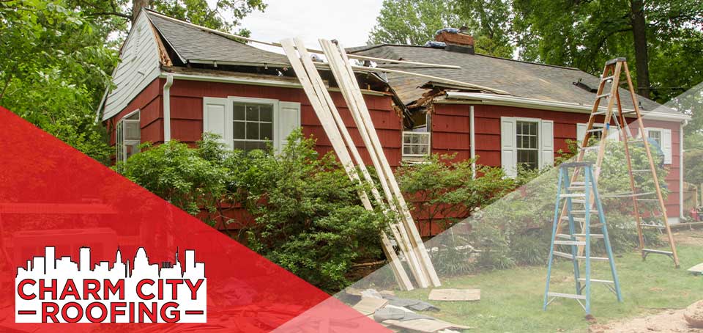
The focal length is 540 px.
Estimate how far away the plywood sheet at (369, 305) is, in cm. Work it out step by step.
Endpoints: (352, 307), (387, 301)
True size ≈ 37.1 cm
Apparent size = √((387 - 352)² + (307 - 301)²) = 36 px
Depth = focal length · true size / apparent size = 540 · 37.1 / 36 = 556.5 cm
